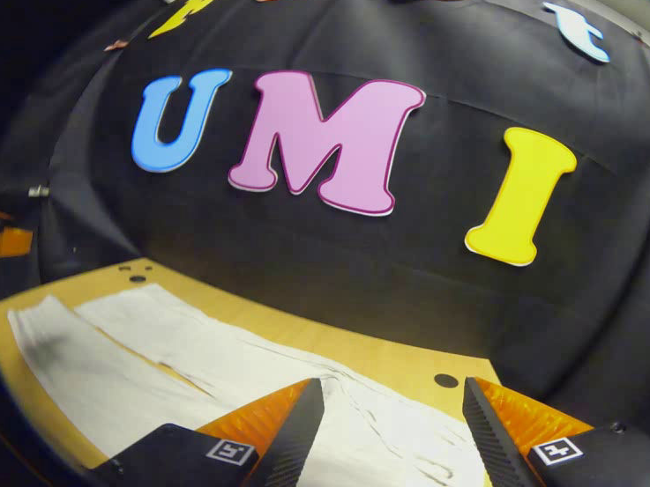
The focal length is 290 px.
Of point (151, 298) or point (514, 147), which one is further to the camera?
point (151, 298)

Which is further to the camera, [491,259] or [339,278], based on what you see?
[339,278]

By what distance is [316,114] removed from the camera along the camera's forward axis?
1.653 ft

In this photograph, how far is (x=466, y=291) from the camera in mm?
509

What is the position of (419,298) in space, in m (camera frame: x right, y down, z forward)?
(0.193, 0.131, 0.550)

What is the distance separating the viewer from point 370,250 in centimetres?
54.9

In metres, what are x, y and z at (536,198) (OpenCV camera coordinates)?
(0.391, -0.107, 0.417)

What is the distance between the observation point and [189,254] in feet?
2.396

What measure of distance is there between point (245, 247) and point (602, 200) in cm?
80.9

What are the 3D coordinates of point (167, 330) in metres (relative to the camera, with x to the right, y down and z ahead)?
(-0.350, 0.196, 0.513)

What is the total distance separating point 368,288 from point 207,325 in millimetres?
367

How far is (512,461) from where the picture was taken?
47 millimetres

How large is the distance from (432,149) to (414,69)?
20.0cm

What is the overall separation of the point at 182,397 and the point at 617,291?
904mm

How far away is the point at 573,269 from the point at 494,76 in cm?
48.9

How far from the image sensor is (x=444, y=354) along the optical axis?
568 mm

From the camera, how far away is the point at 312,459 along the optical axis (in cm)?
26.1

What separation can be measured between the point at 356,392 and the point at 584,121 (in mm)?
773

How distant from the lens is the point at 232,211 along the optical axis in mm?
618

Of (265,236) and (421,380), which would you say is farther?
(265,236)

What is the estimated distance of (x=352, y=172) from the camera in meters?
0.513
